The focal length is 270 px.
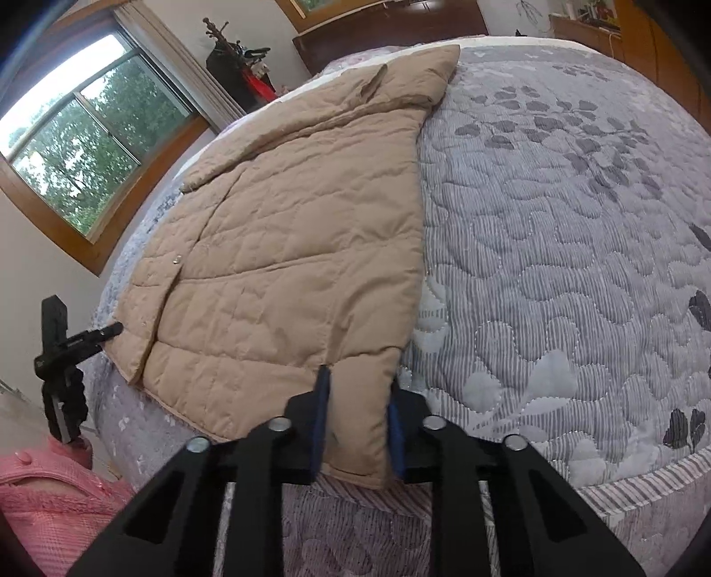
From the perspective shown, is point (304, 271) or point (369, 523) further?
point (304, 271)

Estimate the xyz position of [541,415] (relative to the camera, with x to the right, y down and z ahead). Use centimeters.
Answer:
(7.7, 4.6, 8.6)

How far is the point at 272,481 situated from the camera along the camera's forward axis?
0.184 ft

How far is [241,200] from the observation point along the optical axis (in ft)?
0.795

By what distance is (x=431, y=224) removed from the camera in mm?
154

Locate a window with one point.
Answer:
(75, 137)

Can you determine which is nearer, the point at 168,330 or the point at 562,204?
the point at 562,204

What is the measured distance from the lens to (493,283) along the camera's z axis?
0.121 meters

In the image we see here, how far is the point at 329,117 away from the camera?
0.808ft

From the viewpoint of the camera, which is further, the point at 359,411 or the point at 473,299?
the point at 473,299

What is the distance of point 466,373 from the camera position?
0.358ft

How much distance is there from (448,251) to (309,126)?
9.06 inches

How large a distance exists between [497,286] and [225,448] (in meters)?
0.132

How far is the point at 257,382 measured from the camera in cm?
13.6

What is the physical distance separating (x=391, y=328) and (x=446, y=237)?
68 mm

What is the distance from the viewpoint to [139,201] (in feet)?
4.229

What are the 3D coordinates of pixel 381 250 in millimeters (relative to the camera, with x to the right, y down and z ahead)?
(14, -27, 137)

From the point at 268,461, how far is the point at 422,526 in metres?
0.078

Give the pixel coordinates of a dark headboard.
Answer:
(390, 26)
